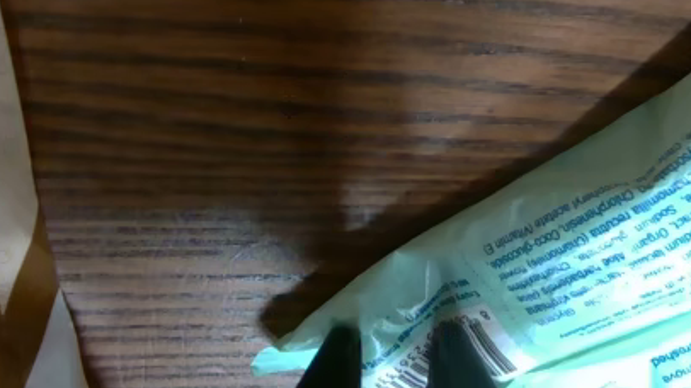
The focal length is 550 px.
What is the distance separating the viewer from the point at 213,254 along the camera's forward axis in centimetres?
9.7

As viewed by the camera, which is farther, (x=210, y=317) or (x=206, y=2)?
(x=210, y=317)

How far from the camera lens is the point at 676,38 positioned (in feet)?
0.262

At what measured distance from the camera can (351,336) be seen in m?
0.090

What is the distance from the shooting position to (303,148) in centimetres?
8.7

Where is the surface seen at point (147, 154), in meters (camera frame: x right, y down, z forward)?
(-0.030, -0.006, 0.086)

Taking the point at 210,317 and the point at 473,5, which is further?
the point at 210,317

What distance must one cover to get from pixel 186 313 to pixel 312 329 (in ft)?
0.075

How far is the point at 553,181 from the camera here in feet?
0.276

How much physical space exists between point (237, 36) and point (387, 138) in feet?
0.089

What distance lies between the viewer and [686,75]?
0.081m

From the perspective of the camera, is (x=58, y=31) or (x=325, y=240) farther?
(x=325, y=240)

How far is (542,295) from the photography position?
8.4 centimetres

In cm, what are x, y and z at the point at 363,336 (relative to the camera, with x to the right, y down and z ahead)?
(0.3, 2.4, 9.4)

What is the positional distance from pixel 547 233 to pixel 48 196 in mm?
77

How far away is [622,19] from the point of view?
0.257 ft

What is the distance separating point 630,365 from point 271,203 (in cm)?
6.4

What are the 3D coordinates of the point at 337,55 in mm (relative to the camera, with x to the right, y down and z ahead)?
(-1, -20, 80)

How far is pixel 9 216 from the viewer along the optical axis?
0.282 feet

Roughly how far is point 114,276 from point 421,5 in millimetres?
68

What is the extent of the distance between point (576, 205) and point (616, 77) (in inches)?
0.87
